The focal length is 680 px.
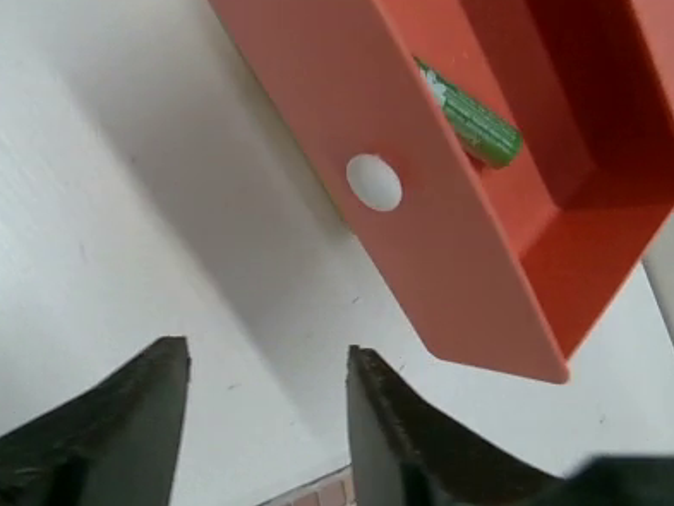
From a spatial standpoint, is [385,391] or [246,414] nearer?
[385,391]

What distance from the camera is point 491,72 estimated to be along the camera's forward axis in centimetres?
30.7

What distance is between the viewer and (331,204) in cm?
44.2

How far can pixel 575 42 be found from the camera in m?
0.304

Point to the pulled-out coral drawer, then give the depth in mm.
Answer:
(494, 232), 210 mm

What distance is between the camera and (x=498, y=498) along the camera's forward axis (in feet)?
0.220

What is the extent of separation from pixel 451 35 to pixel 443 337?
0.421 ft

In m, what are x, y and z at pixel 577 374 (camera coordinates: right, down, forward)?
(0.213, 0.109, 0.609)

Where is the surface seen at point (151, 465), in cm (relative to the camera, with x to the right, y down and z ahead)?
(-3.1, 3.5, 10.8)

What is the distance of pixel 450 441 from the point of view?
0.090 metres

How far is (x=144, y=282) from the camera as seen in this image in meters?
0.357

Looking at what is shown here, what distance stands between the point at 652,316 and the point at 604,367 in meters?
0.102

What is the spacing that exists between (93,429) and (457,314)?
0.588 feet

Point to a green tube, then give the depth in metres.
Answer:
(470, 120), 0.257 metres

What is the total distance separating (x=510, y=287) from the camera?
221 mm

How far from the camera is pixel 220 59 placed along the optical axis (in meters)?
0.395

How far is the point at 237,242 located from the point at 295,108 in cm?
17.7

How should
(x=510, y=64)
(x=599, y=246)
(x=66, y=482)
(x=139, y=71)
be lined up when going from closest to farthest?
(x=66, y=482), (x=599, y=246), (x=510, y=64), (x=139, y=71)

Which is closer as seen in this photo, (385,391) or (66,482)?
(66,482)
